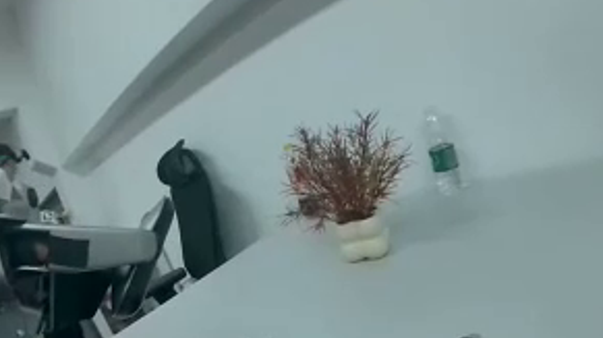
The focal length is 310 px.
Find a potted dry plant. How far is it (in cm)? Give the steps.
Location: (347, 181)
Endpoints: (289, 192), (396, 185)
Size in pixels = sqrt((396 - 289)^2 + (192 - 185)^2) = 107 px
True size ≈ 19.8 cm
Depth = focal length * true size / size in pixels = 310 * 19.8 / 107 = 57.4 cm
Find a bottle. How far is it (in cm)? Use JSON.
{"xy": [440, 158], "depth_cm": 68.7}
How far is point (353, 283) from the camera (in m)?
0.50
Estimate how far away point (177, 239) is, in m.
1.78
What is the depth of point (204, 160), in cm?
135.3
